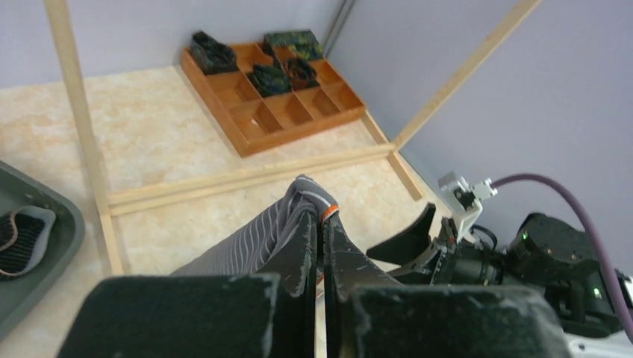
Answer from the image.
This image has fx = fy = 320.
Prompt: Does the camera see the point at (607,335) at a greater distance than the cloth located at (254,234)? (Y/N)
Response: Y.

